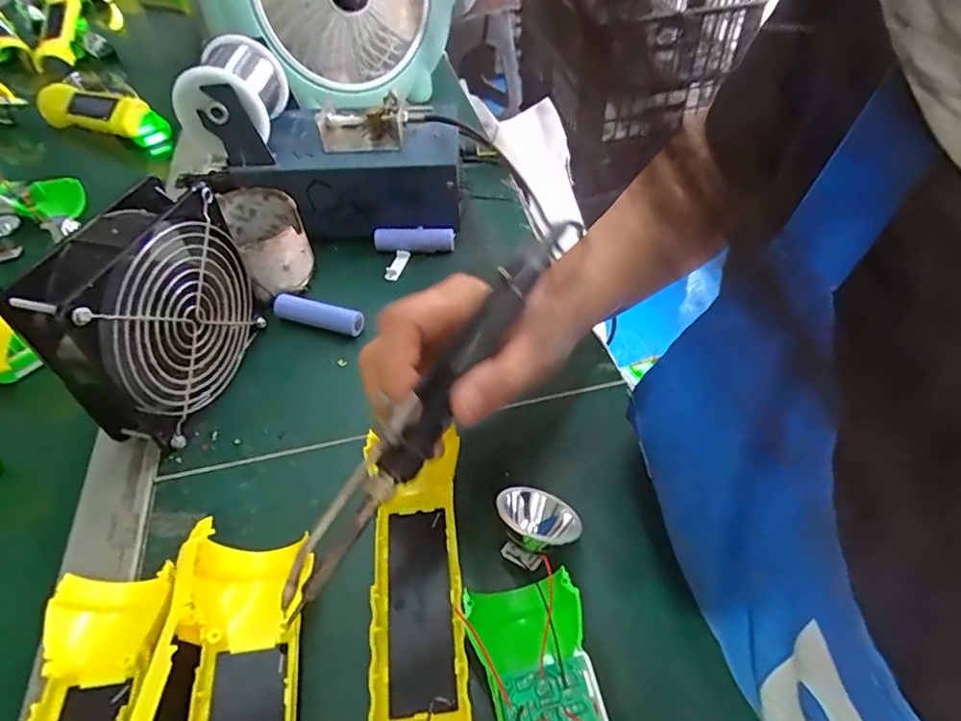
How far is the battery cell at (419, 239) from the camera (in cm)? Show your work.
Edge pixels: (373, 239), (454, 239)
Physical size ≈ 6.8 cm
Size in pixels = 454 - 373 = 81 px
Focal length ≈ 540 px
Distance from the camera = focal length * physical size / size in pixels = 540 * 6.8 / 81 = 45.3 cm
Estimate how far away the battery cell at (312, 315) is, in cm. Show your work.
Edge pixels: (272, 304), (364, 327)
Physical size ≈ 6.8 cm
Size in pixels = sqrt((364 - 272)^2 + (327 - 304)^2) = 95 px
Distance from the camera = focal length * physical size / size in pixels = 540 * 6.8 / 95 = 38.7 cm
